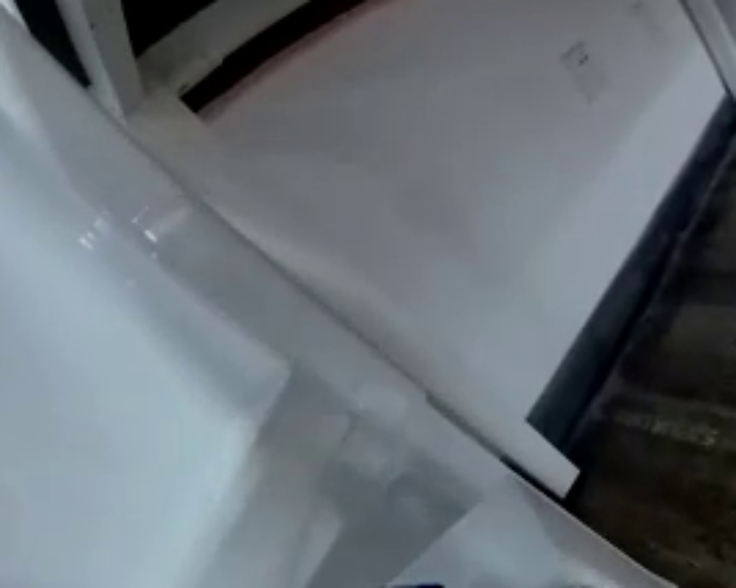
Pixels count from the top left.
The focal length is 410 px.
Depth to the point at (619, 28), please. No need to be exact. 0.63 m.
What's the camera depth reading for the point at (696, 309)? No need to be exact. 0.51 m.
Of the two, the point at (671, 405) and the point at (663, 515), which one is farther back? The point at (671, 405).
